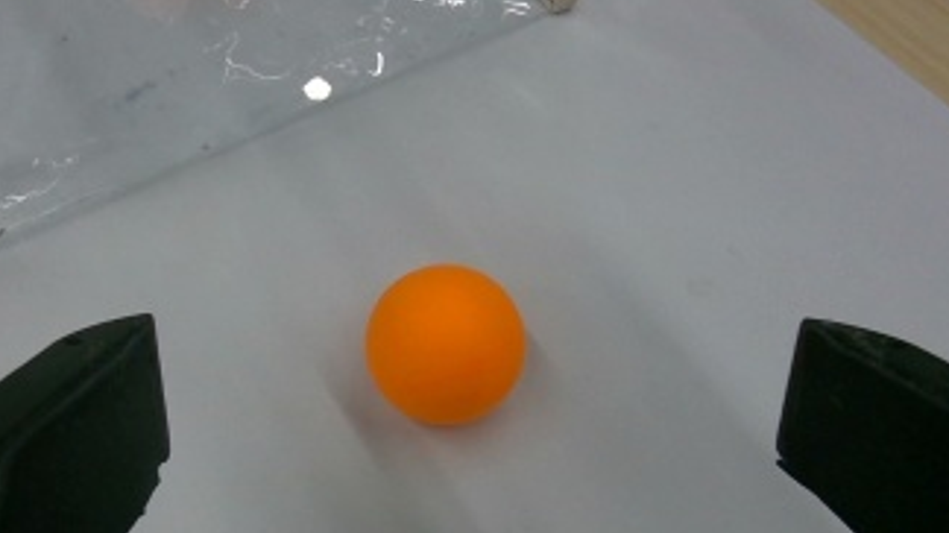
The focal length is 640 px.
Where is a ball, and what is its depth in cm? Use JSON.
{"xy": [443, 344], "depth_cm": 14.4}
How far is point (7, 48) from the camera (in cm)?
21.6
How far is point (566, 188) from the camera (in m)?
0.208
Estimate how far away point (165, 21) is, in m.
0.227
